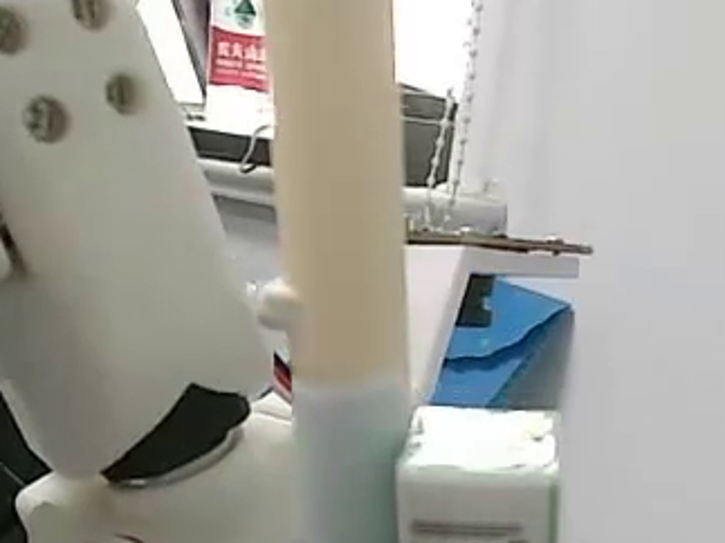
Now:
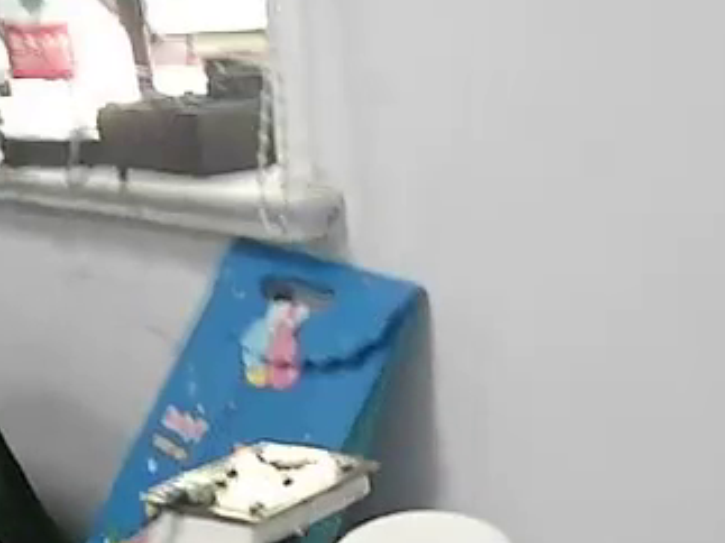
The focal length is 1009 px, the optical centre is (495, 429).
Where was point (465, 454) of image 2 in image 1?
[581, 481]
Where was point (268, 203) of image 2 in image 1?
[433, 203]
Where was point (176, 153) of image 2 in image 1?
hidden
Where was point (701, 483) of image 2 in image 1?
out of view
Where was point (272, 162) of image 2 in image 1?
[443, 175]
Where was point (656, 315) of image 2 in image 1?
out of view
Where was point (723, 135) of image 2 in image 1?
out of view
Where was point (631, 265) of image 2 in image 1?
out of view
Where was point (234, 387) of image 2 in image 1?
hidden
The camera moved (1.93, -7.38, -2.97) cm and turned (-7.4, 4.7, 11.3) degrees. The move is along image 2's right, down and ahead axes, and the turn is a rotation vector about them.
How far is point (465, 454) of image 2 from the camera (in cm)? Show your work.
Match in image 1: (581, 481)
Lens distortion: small
Corrected for the turn = (581, 481) rotated by (7.4, -4.7, -11.3) degrees = (494, 342)
Disparity in y = 342 - 454 = -112 px
Pixels from centre = 342 - 429 = -87 px
Depth = (focal length * move down - pixels from centre * move ahead) / disparity = (1009 * (-7.38) - (-87) * (-2.97)) / (-112) = (-7446.42 - 258.39) / (-112) = -7704.81 / (-112) = 68.8 cm
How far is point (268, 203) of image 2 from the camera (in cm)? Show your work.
Match in image 1: (433, 203)
Lens distortion: small
Corrected for the turn = (433, 203) rotated by (7.4, -4.7, -11.3) degrees = (287, 85)
Disparity in y = 85 - 203 = -118 px
Pixels from centre = 85 - 429 = -344 px
Depth = (focal length * move down - pixels from centre * move ahead) / disparity = (1009 * (-7.38) - (-344) * (-2.97)) / (-118) = (-7446.42 - 1021.68) / (-118) = -8468.1 / (-118) = 71.8 cm
